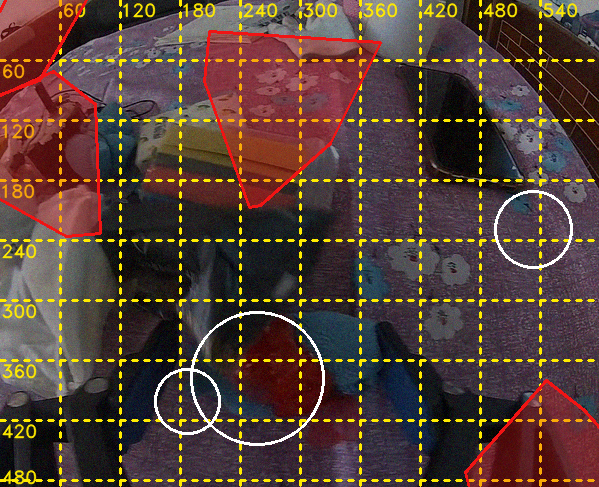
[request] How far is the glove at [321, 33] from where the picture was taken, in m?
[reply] 0.254m
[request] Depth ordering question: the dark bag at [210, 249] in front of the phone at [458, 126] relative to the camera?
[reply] yes
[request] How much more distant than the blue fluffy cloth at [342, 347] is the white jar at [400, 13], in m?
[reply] 0.120m
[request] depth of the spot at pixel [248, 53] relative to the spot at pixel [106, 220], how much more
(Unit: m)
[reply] 0.184m
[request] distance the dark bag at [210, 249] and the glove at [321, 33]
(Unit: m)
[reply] 0.276m
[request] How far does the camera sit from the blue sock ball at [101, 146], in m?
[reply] 0.157m
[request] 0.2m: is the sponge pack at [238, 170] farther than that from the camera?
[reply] no
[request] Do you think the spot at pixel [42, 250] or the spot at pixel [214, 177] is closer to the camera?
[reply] the spot at pixel [42, 250]
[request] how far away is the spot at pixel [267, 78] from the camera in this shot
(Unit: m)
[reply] 0.248m
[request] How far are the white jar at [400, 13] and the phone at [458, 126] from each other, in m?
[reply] 0.135m
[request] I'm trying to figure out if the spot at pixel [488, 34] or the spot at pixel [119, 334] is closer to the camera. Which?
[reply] the spot at pixel [119, 334]
